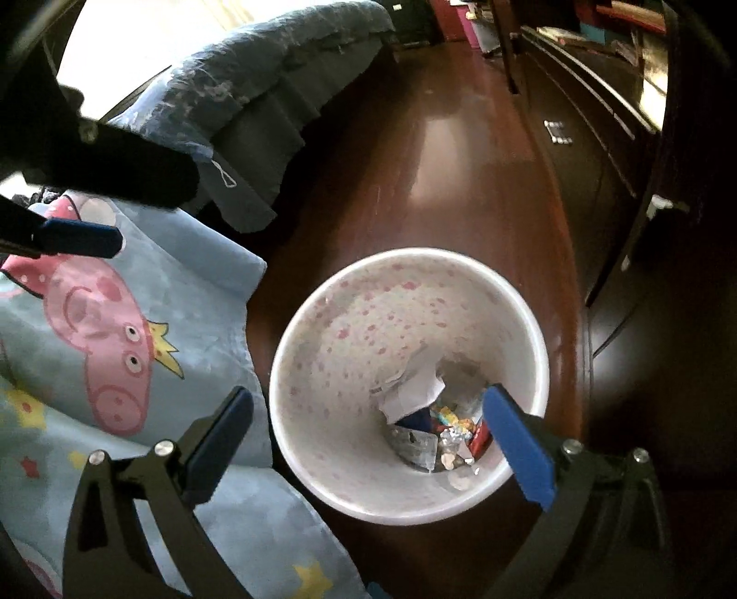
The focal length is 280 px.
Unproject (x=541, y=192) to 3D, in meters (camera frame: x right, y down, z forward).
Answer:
(0.396, -0.264, 0.530)

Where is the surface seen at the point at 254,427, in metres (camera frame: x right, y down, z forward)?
(-0.128, 0.135, 0.276)

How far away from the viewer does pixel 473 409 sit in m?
0.339

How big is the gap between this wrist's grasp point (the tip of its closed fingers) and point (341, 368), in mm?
192

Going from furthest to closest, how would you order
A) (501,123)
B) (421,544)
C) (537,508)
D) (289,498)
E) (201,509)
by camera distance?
(501,123), (421,544), (537,508), (289,498), (201,509)

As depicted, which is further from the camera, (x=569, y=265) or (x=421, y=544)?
(x=569, y=265)

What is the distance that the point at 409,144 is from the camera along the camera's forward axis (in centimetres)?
79.2

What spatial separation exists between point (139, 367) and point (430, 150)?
85.1cm

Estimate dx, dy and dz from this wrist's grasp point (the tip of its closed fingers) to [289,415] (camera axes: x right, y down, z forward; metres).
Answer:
(-0.070, 0.057, 0.094)

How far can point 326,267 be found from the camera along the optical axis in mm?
642

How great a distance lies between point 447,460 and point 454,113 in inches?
41.58

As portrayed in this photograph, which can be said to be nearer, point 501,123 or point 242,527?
point 242,527

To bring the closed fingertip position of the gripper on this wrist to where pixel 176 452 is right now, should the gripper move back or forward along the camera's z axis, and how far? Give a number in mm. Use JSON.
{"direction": "back", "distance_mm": 71}

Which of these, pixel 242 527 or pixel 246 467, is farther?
pixel 246 467

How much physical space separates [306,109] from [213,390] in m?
0.838

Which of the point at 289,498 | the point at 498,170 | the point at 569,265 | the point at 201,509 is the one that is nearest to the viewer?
the point at 201,509

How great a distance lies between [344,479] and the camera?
207mm

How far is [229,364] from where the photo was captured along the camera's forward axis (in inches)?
11.44

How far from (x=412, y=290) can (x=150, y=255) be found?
0.300 metres

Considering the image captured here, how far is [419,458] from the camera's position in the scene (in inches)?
13.79

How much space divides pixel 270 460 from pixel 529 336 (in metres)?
0.290

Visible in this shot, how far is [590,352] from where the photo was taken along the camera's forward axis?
29.9cm

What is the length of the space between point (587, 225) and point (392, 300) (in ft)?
1.082

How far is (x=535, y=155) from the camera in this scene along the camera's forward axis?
59.1 cm

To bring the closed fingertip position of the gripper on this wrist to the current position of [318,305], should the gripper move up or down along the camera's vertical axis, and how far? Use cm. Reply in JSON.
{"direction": "up", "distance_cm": 3.8}

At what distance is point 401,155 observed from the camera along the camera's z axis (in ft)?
2.519

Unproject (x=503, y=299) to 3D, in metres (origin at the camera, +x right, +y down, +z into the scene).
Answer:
(0.100, -0.005, 0.197)
